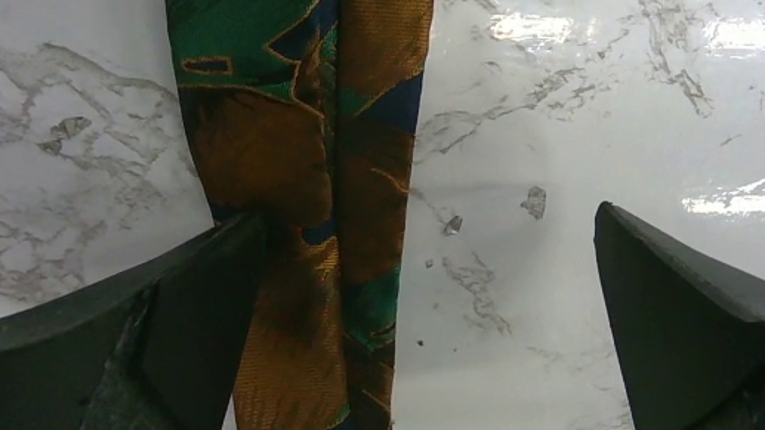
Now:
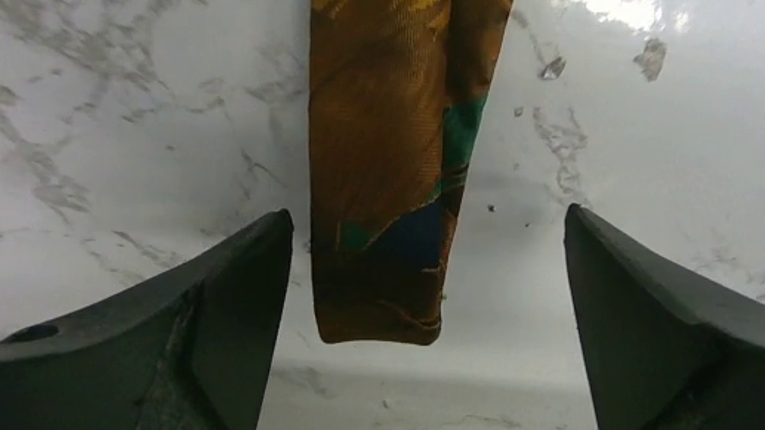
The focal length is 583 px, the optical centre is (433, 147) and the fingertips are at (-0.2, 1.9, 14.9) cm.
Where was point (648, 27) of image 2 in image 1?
[528, 179]
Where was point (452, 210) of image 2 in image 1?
[386, 362]
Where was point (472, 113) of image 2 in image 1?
[389, 283]
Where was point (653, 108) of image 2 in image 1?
[543, 240]
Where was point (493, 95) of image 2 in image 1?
[406, 259]
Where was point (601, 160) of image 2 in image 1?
[508, 287]
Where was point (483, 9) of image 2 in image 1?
[382, 200]
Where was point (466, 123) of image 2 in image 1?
[385, 292]
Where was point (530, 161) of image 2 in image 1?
[447, 300]
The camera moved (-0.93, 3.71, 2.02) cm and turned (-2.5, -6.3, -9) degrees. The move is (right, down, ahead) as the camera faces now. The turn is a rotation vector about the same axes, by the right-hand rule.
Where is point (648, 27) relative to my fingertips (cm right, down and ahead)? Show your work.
In image 1: (528, 179)
Lens distortion: small
With the camera's turn undone = (528, 179) rotated by (2.5, 6.3, 9) degrees = (590, 174)
Disparity in y = 174 - 27 = 147 px
Pixels from centre = 174 - 147 = 27 px
Depth = (focal length * move down - pixels from centre * move ahead) / disparity = (583 * 3.71 - 27 * 2.02) / 147 = (2162.93 - 54.54) / 147 = 2108.39 / 147 = 14.3 cm
Right of the camera = (x - centre x) * depth / focal length = (648 - 433) * 14.3 / 583 = 5.3 cm
Down from the camera = (y - centre y) * depth / focal length = (27 - 147) * 14.3 / 583 = -2.9 cm
From the fingertips = (right, down, depth) - fingertips = (5.3, -2.9, 14.3) - (-0.2, 1.9, 14.9) = (5.5, -4.8, -0.6) cm
If I closed now, would that point be between the fingertips? no
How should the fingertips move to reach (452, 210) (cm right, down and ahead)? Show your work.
In image 1: (386, 362)
Lens distortion: small
With the camera's turn undone = (386, 362) rotated by (2.5, 6.3, 9) degrees = (420, 328)
Disparity in y = 328 - 210 = 118 px
Pixels from centre = 328 - 147 = 181 px
Depth = (focal length * move down - pixels from centre * move ahead) / disparity = (583 * 3.71 - 181 * 2.02) / 118 = (2162.93 - 365.62) / 118 = 1797.31 / 118 = 15.2 cm
Right of the camera = (x - centre x) * depth / focal length = (452 - 433) * 15.2 / 583 = 0.5 cm
Down from the camera = (y - centre y) * depth / focal length = (210 - 147) * 15.2 / 583 = 1.6 cm
From the fingertips = (right, down, depth) - fingertips = (0.5, 1.6, 15.2) - (-0.2, 1.9, 14.9) = (0.7, -0.3, 0.3) cm
If I closed now, would that point be between the fingertips? yes
